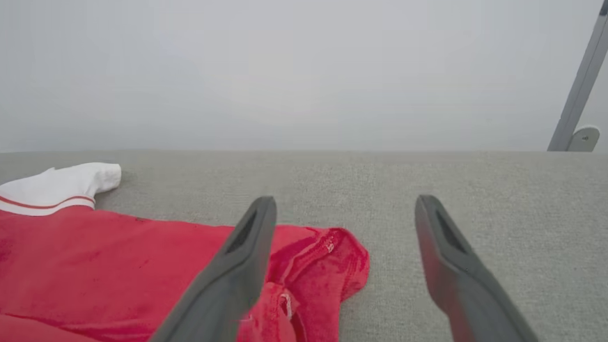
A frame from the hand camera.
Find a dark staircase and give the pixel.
Not in this picture

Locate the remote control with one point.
Not found

In terms of distance to the camera, which is greater: the surface at (168, 338) or the surface at (295, 247)?
surface at (295, 247)

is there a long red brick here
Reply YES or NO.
NO

At what distance from the camera does the garment near (100, 287) appear, in metres?
0.276

